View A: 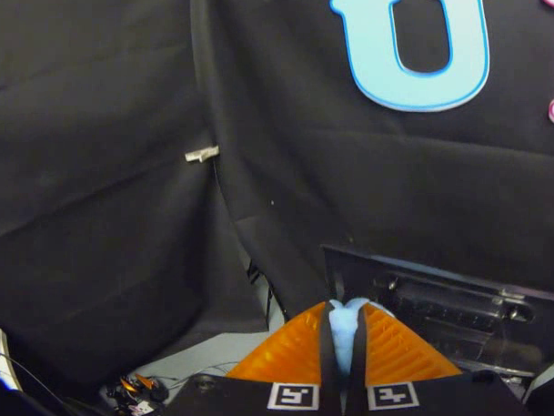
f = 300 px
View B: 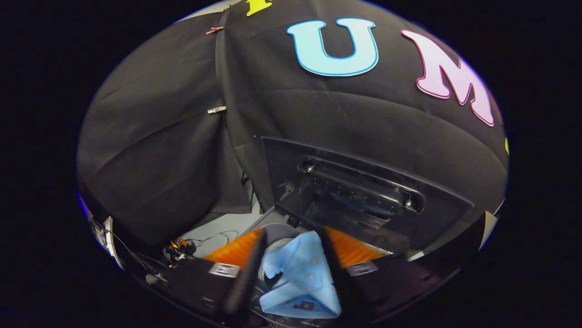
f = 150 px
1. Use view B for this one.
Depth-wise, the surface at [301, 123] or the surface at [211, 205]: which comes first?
The surface at [301, 123], it seems.
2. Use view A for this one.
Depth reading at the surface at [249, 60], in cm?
That's 71.7cm.
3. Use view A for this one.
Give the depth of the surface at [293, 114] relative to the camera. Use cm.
Maybe 71.2cm.
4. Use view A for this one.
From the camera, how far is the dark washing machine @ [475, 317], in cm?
It's about 25.9cm away.
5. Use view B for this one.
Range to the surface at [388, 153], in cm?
The surface at [388, 153] sits about 42.6cm away.
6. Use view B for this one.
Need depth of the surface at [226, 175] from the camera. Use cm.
That's 101.8cm.
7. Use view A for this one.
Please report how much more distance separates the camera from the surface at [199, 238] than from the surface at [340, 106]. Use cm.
The surface at [199, 238] is farther by 46.5cm.
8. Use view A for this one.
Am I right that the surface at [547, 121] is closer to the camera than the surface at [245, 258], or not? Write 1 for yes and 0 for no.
1
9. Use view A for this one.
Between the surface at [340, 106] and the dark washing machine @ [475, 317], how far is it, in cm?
53.8cm
